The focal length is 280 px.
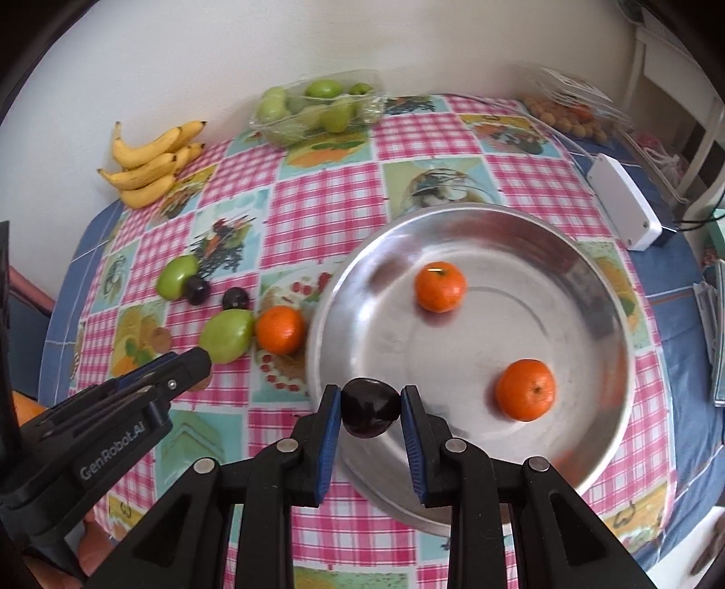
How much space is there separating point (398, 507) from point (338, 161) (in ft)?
1.097

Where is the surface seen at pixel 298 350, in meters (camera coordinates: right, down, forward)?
(-0.053, 0.024, 0.211)

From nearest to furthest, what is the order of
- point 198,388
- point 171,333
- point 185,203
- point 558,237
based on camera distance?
point 558,237 → point 198,388 → point 171,333 → point 185,203

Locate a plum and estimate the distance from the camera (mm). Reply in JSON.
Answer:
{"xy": [369, 414], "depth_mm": 112}

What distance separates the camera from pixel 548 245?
0.610 ft

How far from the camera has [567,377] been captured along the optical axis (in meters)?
0.168

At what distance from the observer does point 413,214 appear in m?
0.202

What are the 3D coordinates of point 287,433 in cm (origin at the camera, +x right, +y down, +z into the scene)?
(-5.9, 8.4, 18.8)

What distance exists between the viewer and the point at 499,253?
20.9cm

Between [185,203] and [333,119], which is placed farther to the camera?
[185,203]

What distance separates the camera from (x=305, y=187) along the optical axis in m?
0.281

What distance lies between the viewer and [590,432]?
13.9 cm

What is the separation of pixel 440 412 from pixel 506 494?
0.119 m

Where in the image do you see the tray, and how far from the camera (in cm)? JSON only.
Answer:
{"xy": [602, 290], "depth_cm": 15.7}

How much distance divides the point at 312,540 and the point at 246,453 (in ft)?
0.278

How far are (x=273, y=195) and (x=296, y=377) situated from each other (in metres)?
0.212

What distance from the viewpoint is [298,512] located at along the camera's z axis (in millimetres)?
162

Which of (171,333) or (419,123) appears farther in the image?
(419,123)

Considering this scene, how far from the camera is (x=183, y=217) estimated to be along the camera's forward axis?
31.0 cm
